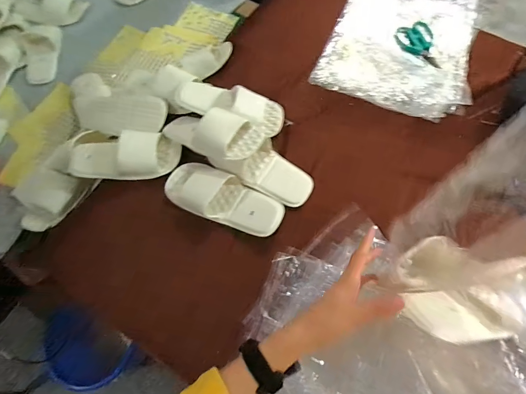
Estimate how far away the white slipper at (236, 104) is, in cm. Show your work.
Edge pixels: (177, 88), (284, 123)
Real size across the line of sight ≈ 24.5 cm
Size in the image = √((284 − 177)² + (123 − 88)²) = 113 px
Focal length ≈ 340 px
Distance = focal length × real size ÷ size in the image = 340 × 24.5 ÷ 113 = 73.7 cm
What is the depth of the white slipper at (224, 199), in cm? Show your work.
Edge pixels: (167, 178), (281, 222)
Real size across the line of sight ≈ 23.9 cm
Size in the image = √((281 − 167)² + (222 − 178)²) = 122 px
Distance = focal length × real size ÷ size in the image = 340 × 23.9 ÷ 122 = 66.6 cm
